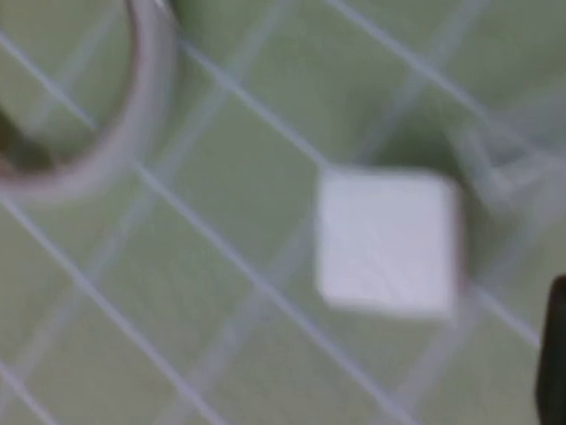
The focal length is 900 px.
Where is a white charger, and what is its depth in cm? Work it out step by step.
Position in the image: (389, 223)
Edges: (389, 170), (389, 314)
Size in the image = 314 - 170 = 144 px
Real size ≈ 3.9 cm
Distance = focal length × real size / size in the image = 900 × 3.9 / 144 = 24.4 cm
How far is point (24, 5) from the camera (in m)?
0.354
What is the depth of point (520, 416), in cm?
24.6
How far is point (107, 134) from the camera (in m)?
0.311
